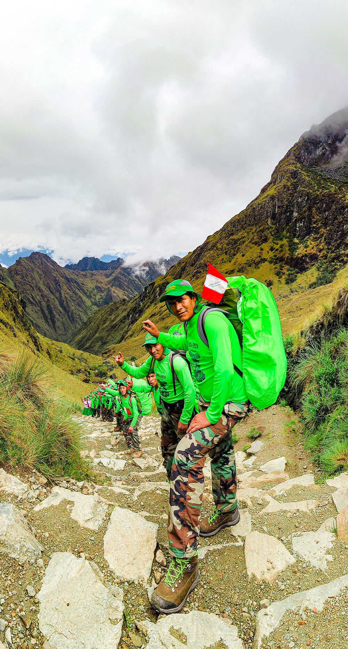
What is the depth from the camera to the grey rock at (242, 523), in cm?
390.0
